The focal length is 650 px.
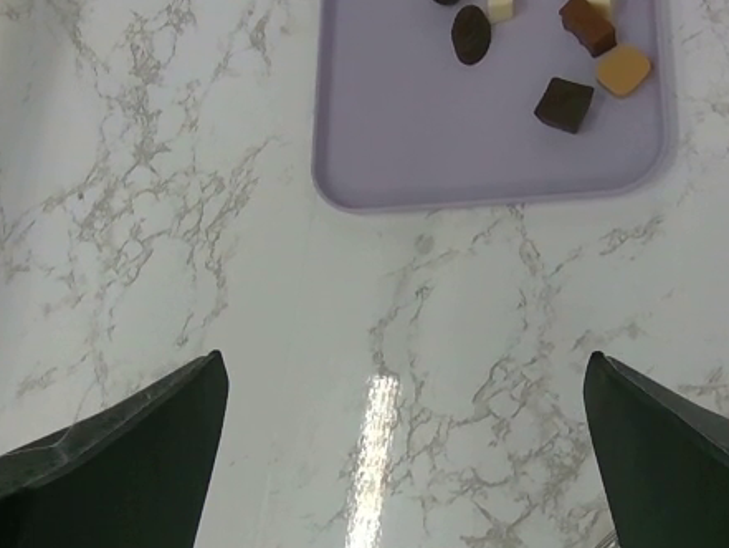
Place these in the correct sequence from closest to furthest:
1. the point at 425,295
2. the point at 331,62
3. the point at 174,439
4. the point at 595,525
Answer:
the point at 174,439 < the point at 595,525 < the point at 425,295 < the point at 331,62

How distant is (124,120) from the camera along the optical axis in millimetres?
516

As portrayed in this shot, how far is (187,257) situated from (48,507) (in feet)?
1.309

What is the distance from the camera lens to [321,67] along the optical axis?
1.484 ft

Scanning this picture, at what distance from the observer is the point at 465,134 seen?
40.9 centimetres

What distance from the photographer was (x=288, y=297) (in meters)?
0.432

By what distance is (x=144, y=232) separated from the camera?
486 mm

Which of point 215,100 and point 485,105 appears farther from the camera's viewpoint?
point 215,100

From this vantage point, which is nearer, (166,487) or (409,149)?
(166,487)

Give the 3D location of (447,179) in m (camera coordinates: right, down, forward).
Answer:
(0.053, -0.059, 0.407)

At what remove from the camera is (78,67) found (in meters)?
0.546

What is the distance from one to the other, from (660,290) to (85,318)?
15.60 inches

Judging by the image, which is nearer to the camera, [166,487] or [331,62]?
[166,487]

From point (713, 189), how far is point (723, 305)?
2.62 inches

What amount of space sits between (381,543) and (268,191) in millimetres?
242

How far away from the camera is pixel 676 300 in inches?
13.61

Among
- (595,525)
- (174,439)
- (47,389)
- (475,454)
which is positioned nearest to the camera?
(174,439)

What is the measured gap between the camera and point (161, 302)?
0.468 meters

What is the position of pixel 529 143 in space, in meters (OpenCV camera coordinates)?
(0.102, -0.080, 0.393)

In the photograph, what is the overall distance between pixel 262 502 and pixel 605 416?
0.322 metres

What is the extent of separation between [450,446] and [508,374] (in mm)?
54

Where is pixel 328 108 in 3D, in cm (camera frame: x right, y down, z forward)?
(-2.4, -11.4, 44.9)

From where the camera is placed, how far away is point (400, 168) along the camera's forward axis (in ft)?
1.378
